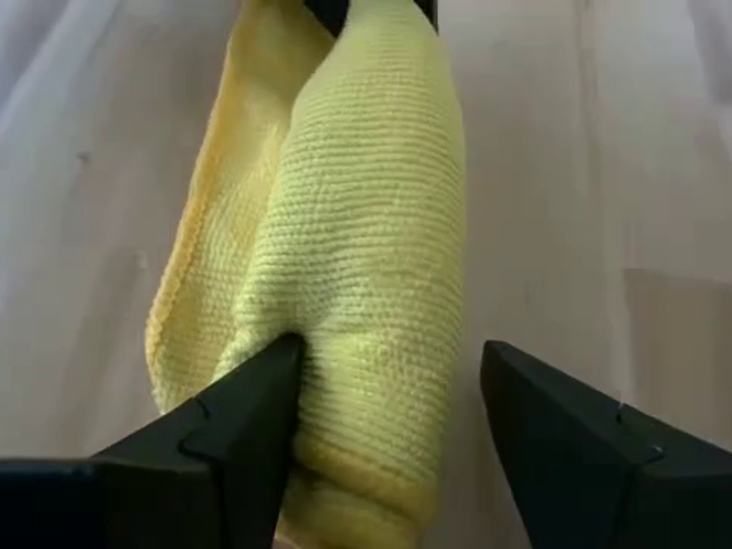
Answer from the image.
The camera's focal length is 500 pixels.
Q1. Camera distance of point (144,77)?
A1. About 16.5 centimetres.

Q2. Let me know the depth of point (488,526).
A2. About 11.6 centimetres.

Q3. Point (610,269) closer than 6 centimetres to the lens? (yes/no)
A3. No.

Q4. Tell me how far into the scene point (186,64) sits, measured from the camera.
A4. About 16.9 centimetres.

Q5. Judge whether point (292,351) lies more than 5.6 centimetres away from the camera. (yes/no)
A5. Yes.

